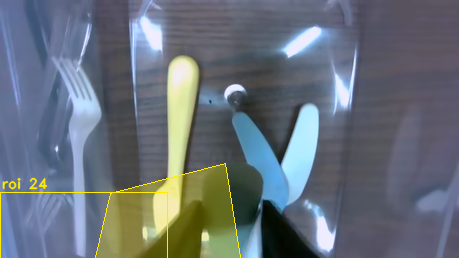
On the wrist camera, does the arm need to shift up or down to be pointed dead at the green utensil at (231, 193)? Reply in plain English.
Direction: up.
